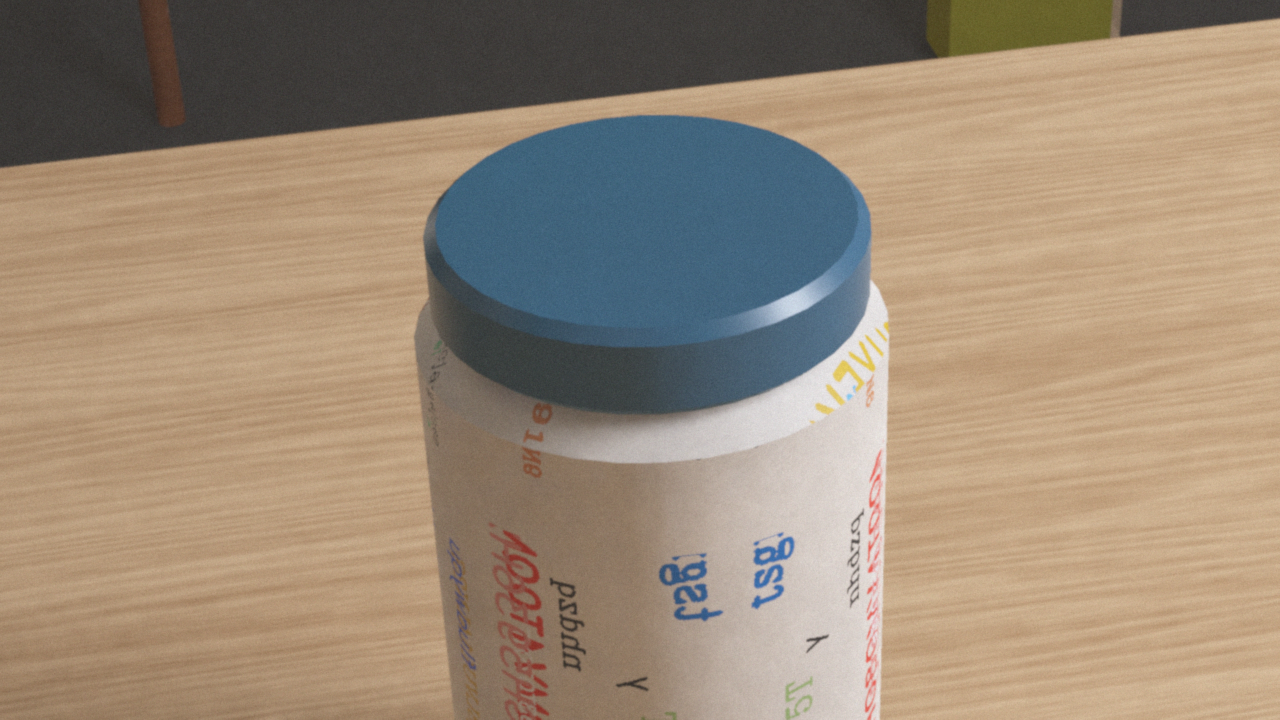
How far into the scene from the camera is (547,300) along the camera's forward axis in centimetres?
34.4

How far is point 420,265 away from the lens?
63.0 centimetres

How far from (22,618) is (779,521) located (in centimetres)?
22.2

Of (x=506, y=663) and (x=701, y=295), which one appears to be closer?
(x=701, y=295)

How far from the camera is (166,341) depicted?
0.603 metres

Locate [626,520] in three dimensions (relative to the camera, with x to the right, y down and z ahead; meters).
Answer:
(-0.002, 0.024, 0.350)

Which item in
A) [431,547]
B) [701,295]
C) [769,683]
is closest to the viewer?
[701,295]

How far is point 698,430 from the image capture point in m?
0.345

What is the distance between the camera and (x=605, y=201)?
367 mm

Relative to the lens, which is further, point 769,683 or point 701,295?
point 769,683

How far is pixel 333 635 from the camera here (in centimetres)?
50.4

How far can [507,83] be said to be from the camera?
2.510 metres

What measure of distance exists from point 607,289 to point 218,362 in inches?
10.56

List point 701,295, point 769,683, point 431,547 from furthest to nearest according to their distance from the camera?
point 431,547, point 769,683, point 701,295

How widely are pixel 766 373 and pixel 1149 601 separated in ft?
0.621

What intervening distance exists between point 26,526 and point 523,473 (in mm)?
226

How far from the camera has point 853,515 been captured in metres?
0.369

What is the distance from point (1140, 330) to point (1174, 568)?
94 mm

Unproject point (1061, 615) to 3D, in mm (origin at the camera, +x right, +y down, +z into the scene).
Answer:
(88, 54, 501)

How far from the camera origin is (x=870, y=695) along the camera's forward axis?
399 millimetres

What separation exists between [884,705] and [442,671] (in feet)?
0.299

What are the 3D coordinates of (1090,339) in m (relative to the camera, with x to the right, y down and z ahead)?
(0.111, -0.005, 0.588)
